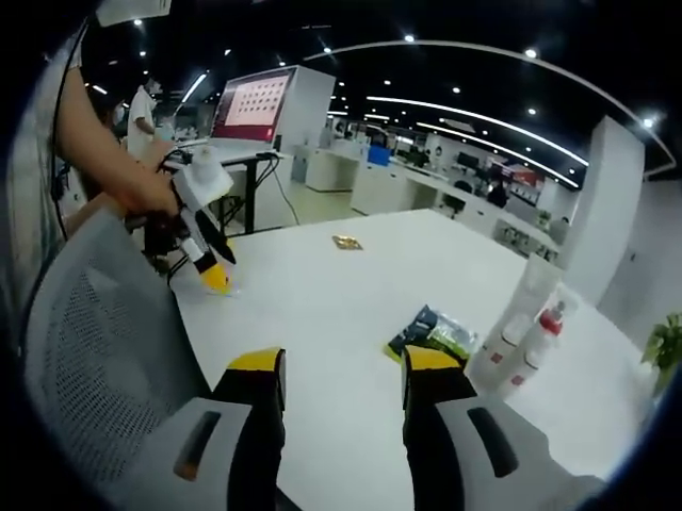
1. Give me the direct distance from the dark-and-green packet located at (433, 331) to the tan packet located at (344, 242).
(A) 21.8 cm
(B) 31.1 cm
(C) 63.3 cm
(D) 44.3 cm
(B) 31.1 cm
2. Work out how far pixel (401, 207) is from the camera's viewpoint.
(A) 279.7 cm
(B) 145.0 cm
(A) 279.7 cm
3. depth of the tan packet located at (344, 242)
(A) 55.9 cm
(B) 105.0 cm
(C) 197.3 cm
(D) 370.7 cm
(A) 55.9 cm
